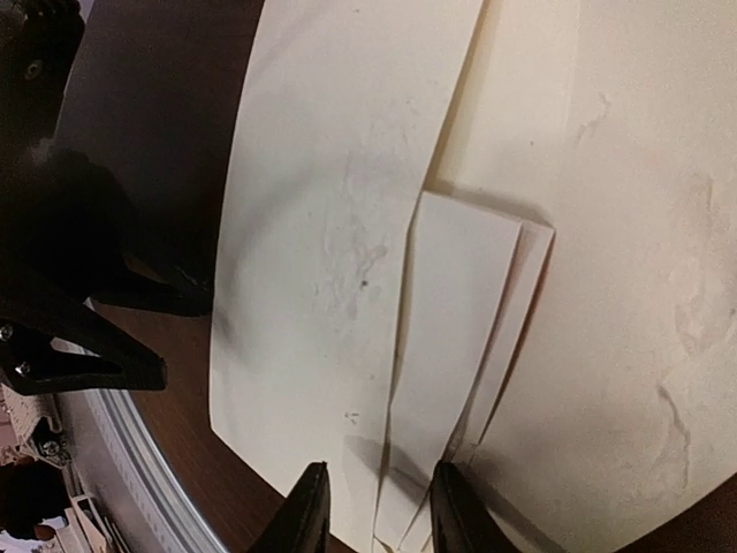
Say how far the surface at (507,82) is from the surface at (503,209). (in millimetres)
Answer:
29
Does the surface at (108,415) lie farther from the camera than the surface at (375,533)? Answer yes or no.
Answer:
yes
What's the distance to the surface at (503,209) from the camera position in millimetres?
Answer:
81
